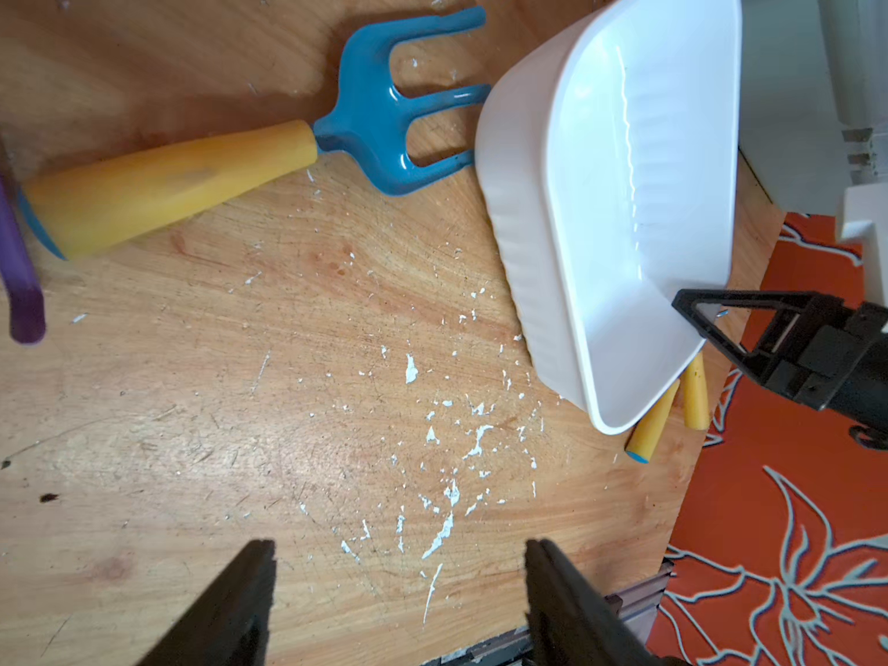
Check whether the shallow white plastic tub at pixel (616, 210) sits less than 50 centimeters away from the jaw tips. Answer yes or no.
Yes.
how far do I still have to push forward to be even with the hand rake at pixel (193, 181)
9.0 centimeters.
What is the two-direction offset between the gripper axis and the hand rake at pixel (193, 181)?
7.4 centimeters to the left and 7.1 centimeters up.
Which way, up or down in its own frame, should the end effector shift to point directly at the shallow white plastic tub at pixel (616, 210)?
Up.
